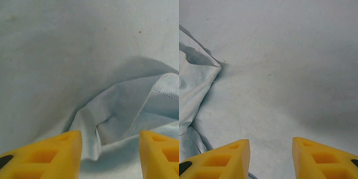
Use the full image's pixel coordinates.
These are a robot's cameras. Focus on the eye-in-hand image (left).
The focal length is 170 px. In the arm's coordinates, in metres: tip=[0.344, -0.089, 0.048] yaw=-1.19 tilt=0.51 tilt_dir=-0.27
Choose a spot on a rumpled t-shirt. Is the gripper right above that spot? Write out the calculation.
Rumpled t-shirt: pixel (55, 51)
Spot straight below the gripper: (97, 124)
Gap right in the picture ≈ -0.028 m
Gap up in the picture ≈ 0.051 m
Picture right, in the arm's axes = (cos(yaw), sin(yaw)) = (cos(-1.19), sin(-1.19)) = (0.372, -0.928)
Picture up, in the arm's axes = (-sin(yaw), cos(yaw)) = (0.928, 0.372)
Move = gap right × picture right + gap up × picture up = -0.028 × (0.372, -0.928) + 0.051 × (0.928, 0.372) = (0.037, 0.045) m
Target = tip + move = (0.344, -0.089) + (0.037, 0.045) = (0.381, -0.044) m
Distance to move = √(0.037² + 0.045²) = 0.058 m
Lined up (within 0.02 m)? 0.058 ≥ 0.02, so no
